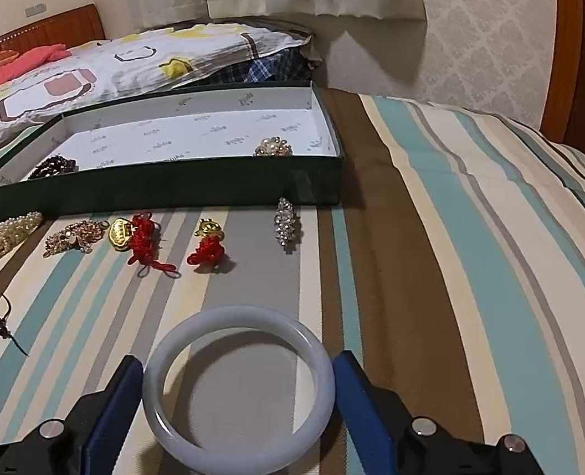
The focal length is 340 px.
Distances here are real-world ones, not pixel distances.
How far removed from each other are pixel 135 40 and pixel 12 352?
5.038 ft

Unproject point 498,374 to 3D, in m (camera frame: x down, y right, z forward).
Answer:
(0.056, 0.095, 0.123)

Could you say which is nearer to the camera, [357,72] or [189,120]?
[189,120]

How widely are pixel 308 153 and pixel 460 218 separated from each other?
13.4 cm

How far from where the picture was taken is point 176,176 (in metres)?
0.202

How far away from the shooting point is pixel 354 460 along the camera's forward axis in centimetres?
9.8

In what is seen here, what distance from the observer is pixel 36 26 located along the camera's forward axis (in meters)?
1.641

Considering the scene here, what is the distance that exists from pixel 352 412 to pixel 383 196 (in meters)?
0.163

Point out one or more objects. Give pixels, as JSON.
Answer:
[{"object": "white bangle", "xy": [240, 391]}]

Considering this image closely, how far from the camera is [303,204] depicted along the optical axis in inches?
8.68

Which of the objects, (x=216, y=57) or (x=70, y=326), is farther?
(x=216, y=57)

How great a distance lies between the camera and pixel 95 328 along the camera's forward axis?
14.0cm

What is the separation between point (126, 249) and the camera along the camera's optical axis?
0.612ft

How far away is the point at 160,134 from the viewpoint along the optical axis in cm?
33.1

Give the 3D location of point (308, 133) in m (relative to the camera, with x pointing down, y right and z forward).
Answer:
(-0.100, 0.017, 0.319)

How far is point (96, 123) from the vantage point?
1.214 ft

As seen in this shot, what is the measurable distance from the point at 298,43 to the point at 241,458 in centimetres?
106.4

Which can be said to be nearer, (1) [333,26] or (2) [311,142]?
(2) [311,142]
